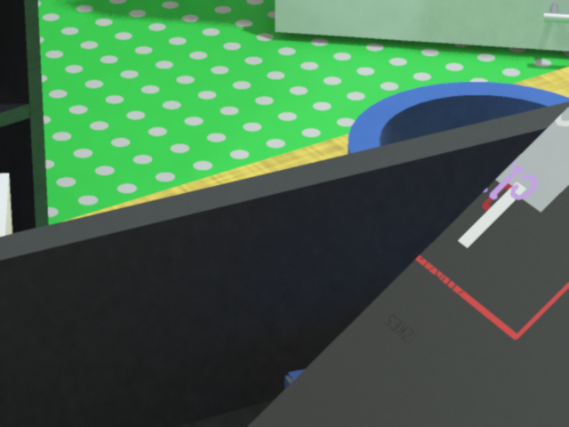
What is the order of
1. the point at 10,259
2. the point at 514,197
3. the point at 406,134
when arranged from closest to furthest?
the point at 514,197 → the point at 10,259 → the point at 406,134

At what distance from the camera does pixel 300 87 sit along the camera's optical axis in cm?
241.9

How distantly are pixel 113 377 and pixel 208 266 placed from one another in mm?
43

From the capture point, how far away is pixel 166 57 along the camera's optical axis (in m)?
2.480

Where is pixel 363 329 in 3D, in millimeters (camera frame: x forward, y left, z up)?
(535, -18, -27)

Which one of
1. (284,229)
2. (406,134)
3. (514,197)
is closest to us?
(514,197)

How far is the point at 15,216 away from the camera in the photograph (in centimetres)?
202.2

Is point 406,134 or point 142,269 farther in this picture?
point 406,134

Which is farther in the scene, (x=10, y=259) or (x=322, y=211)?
(x=322, y=211)

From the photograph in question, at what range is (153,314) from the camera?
2.170 feet

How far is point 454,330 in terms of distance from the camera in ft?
1.696

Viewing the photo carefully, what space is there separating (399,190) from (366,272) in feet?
0.091

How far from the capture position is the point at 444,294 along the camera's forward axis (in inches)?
20.73

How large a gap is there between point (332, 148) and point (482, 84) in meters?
0.060

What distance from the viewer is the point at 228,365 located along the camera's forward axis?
26.89 inches

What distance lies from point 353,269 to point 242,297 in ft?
0.123

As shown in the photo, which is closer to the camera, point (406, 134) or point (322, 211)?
point (322, 211)

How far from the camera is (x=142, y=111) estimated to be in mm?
2366

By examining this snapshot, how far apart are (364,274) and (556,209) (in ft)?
0.573

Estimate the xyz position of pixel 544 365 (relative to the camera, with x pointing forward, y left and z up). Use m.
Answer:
(0.494, -0.056, -0.033)

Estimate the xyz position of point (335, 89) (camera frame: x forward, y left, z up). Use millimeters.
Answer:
(2416, -54, 131)

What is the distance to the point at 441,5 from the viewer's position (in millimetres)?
2472

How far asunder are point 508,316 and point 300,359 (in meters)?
0.192
